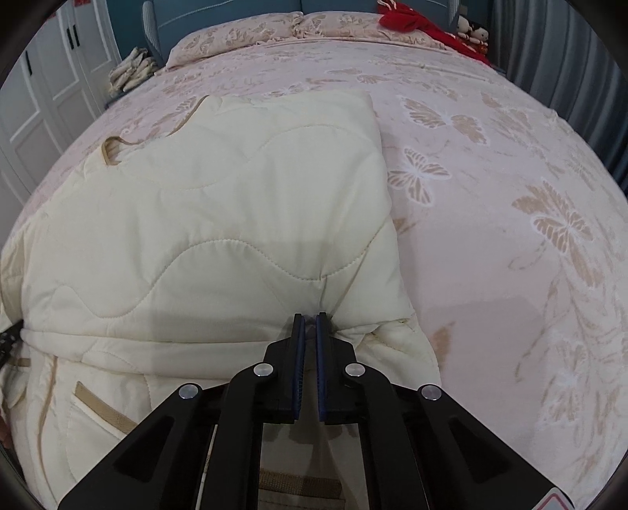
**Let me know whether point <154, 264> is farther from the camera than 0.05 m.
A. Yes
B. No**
A

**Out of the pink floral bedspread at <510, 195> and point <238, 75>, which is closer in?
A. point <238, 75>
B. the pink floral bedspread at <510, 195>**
B

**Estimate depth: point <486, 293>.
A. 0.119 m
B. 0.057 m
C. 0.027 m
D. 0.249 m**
A

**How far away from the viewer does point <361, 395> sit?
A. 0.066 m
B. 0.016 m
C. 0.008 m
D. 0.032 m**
A

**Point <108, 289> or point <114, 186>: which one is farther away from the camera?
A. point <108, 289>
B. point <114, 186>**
B

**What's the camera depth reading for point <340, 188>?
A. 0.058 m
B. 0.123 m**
B

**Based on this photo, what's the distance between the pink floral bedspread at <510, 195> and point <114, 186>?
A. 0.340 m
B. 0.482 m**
A

